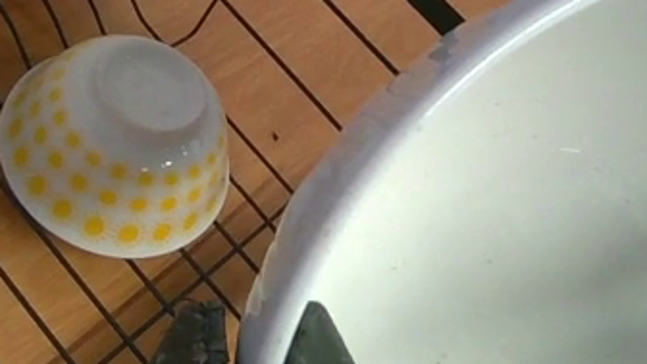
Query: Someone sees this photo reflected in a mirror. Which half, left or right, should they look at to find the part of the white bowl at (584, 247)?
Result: left
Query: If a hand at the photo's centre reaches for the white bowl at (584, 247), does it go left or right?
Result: right
